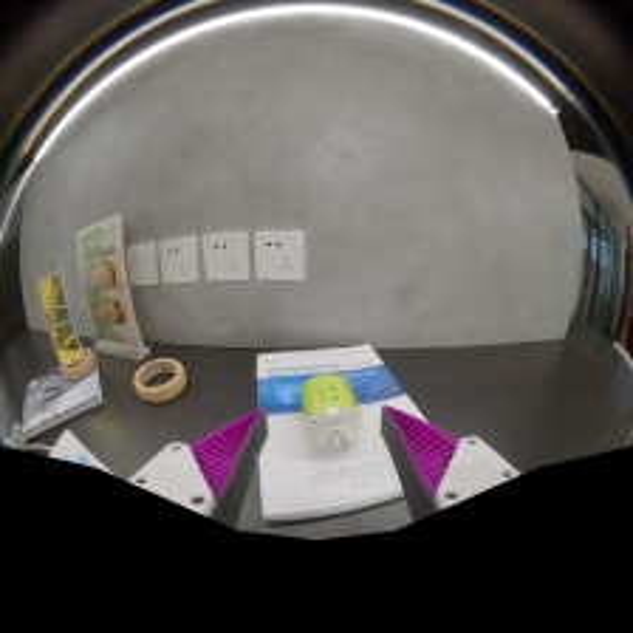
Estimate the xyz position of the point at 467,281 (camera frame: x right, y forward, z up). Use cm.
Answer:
(35.1, 49.5, 8.1)

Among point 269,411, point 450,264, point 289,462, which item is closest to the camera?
point 289,462

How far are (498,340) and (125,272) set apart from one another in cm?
96.7

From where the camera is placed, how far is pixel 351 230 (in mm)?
459

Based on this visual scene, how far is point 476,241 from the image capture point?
460 mm

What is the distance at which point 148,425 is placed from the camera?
307 mm

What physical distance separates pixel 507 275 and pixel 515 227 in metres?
0.131

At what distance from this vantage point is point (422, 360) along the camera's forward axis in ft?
1.674

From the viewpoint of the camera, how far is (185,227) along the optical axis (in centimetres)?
45.0

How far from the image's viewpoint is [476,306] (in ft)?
1.703

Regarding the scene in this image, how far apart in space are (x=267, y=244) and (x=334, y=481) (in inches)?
16.59

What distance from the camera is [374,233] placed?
0.461m

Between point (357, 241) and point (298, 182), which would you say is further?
point (357, 241)

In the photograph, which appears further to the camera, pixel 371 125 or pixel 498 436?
pixel 371 125

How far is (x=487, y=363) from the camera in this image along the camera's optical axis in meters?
0.479

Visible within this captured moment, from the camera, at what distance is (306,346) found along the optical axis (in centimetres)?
55.5

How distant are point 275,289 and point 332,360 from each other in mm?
184

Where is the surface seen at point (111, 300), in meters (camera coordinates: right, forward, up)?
(-0.506, 0.446, 0.036)

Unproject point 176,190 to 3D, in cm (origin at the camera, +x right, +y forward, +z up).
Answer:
(-30.1, 41.6, 26.8)

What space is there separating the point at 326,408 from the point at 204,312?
38.7 cm

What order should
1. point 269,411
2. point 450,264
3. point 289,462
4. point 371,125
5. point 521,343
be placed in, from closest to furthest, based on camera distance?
point 289,462, point 269,411, point 371,125, point 450,264, point 521,343

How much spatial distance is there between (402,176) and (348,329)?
34.6cm

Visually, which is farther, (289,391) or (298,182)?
(298,182)
